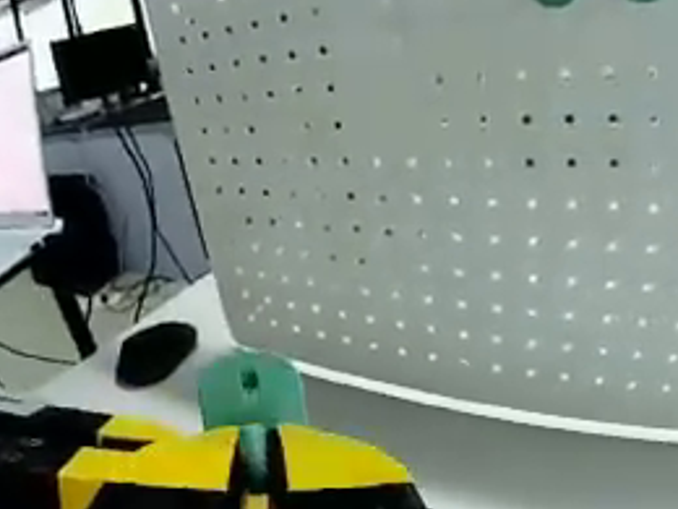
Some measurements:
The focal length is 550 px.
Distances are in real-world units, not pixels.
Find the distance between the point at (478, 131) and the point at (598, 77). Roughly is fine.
approx. 8 cm

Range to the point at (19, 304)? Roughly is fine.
approx. 249 cm

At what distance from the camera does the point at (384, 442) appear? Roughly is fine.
approx. 41 cm

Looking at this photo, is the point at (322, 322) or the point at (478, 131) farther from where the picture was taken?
the point at (322, 322)

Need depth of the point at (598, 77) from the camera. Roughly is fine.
approx. 26 cm

